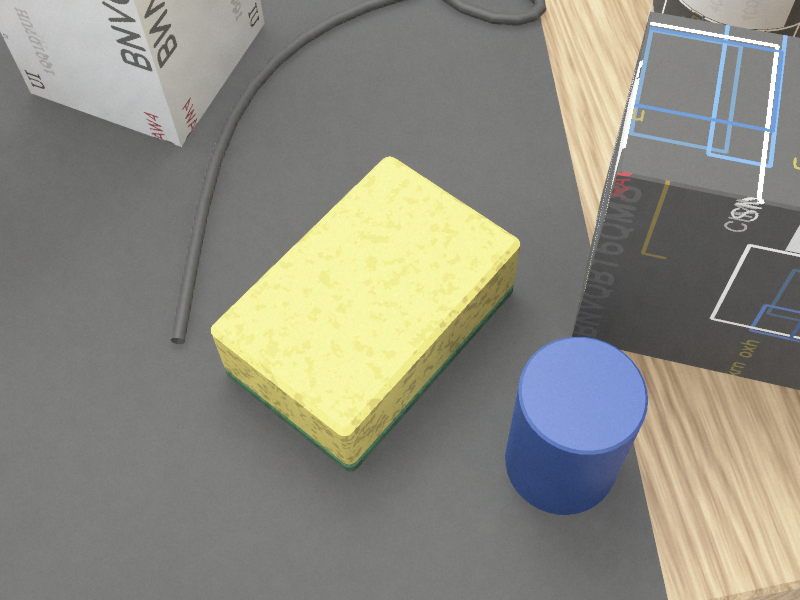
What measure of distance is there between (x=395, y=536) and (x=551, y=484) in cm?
5.6

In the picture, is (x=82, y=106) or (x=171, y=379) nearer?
(x=171, y=379)

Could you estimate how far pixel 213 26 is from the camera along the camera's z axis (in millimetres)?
405

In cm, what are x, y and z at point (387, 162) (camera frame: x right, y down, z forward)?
(-0.4, -4.9, 36.8)

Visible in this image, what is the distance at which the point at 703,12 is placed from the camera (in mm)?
397

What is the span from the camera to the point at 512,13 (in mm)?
443

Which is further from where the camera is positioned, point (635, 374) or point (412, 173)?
point (412, 173)

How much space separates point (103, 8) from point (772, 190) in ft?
0.752

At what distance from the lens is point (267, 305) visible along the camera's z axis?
0.340 meters

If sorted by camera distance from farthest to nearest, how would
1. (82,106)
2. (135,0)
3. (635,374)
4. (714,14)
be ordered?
(82,106) > (714,14) > (135,0) > (635,374)

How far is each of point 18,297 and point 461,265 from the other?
16.7 cm

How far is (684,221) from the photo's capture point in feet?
0.964

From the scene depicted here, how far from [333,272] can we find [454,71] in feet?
0.431

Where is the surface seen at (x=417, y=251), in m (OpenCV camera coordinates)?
(0.006, -0.016, 0.349)

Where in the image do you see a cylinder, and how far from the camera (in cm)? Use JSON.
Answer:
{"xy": [573, 424], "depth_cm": 29.4}

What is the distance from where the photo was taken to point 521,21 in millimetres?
442

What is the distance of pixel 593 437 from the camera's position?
29.2cm

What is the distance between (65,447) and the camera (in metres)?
0.354
